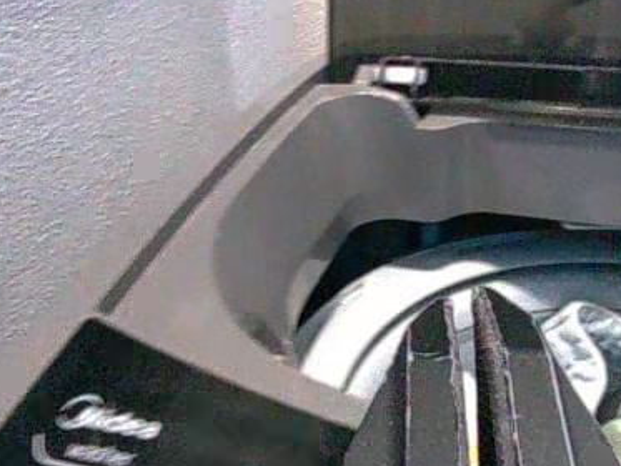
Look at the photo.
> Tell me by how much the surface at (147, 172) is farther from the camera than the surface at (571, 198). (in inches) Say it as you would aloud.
five inches
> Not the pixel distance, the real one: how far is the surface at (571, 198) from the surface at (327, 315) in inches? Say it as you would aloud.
seven inches
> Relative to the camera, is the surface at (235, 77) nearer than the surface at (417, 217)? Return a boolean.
false
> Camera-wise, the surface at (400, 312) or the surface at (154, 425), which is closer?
the surface at (154, 425)
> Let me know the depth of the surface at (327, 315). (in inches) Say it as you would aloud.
eighteen inches
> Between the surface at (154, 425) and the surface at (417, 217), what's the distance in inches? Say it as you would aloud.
twelve inches
